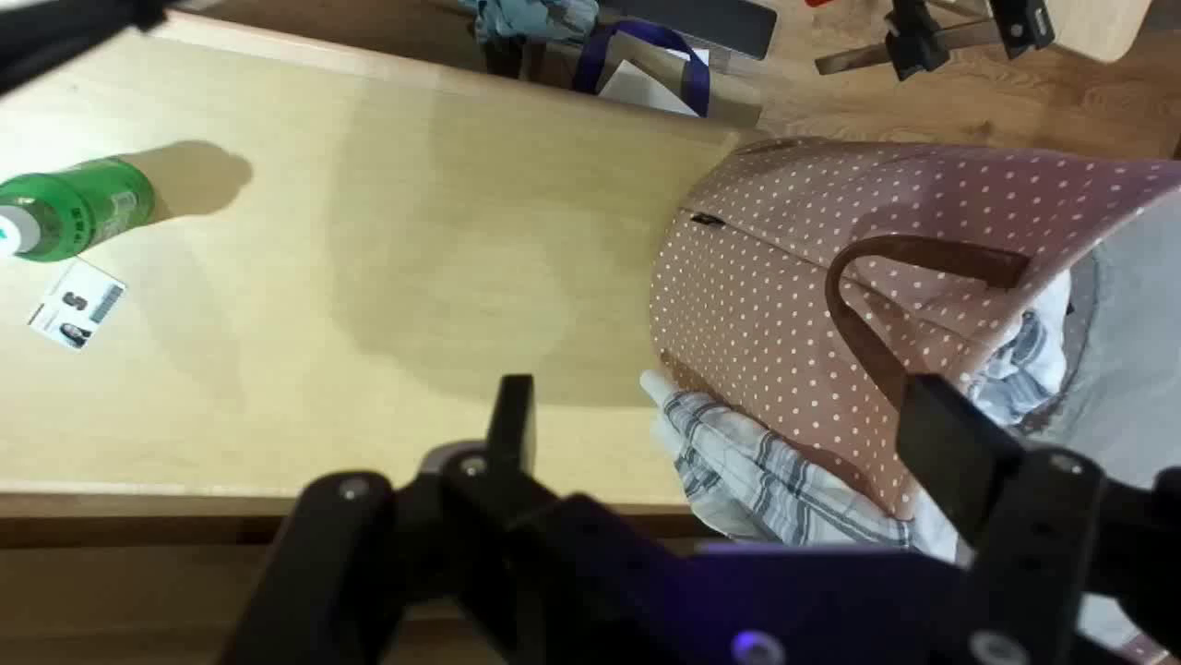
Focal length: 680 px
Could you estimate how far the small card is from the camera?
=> It's roughly 26 inches from the lens.
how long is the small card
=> I'd say 3 inches.
